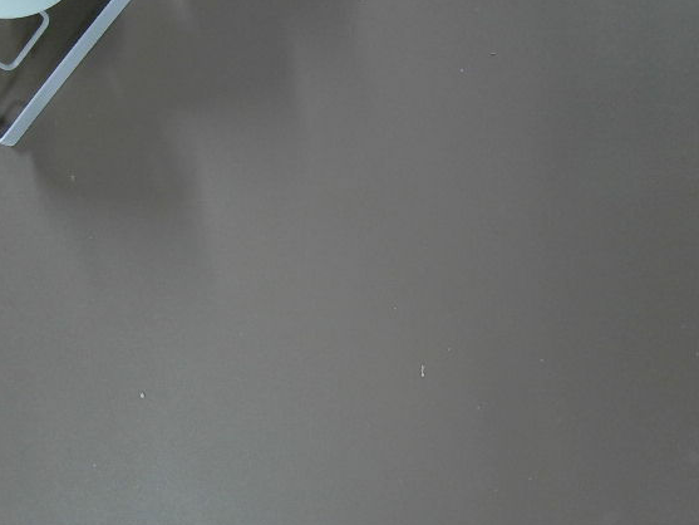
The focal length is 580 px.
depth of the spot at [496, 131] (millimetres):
376
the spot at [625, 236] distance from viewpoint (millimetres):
373
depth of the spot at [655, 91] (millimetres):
371
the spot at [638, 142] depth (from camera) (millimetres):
372
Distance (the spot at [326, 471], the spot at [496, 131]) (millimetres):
247
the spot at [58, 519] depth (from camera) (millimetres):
394
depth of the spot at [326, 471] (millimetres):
384
